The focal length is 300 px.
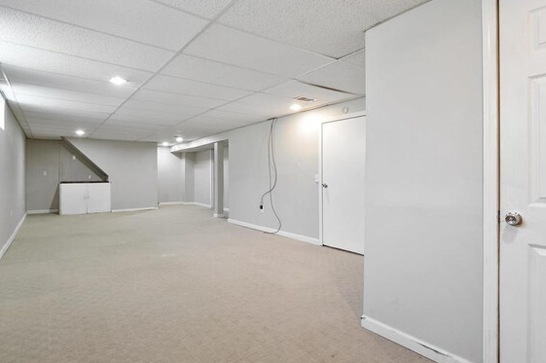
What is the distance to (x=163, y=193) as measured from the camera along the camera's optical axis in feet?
36.9

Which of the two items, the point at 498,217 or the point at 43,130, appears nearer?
the point at 498,217

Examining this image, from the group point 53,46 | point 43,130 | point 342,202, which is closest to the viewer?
point 53,46

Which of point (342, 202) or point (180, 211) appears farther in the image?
point (180, 211)

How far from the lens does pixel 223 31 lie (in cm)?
224

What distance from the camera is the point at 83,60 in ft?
8.90

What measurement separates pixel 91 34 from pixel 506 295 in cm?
318

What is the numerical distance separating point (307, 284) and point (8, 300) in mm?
2735

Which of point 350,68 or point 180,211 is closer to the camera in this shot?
point 350,68

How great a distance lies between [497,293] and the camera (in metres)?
1.60

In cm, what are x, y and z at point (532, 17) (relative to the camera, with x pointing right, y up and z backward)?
(127, 80, -150)

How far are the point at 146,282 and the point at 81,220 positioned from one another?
5.48 m

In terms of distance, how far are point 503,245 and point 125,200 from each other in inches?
385

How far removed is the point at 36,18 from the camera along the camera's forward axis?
197 centimetres

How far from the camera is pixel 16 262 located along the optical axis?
12.0ft

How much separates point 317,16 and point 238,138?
4849mm

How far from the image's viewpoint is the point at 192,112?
506 cm

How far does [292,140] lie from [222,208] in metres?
3.71

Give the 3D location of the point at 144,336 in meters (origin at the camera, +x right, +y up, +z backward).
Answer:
(-0.89, -1.07, -2.02)

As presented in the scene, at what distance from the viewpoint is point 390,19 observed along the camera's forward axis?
2095mm

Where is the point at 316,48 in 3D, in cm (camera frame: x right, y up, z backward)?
(37, 115, -258)

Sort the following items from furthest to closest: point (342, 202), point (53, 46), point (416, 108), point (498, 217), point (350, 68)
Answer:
1. point (342, 202)
2. point (350, 68)
3. point (53, 46)
4. point (416, 108)
5. point (498, 217)

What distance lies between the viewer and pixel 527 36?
151cm
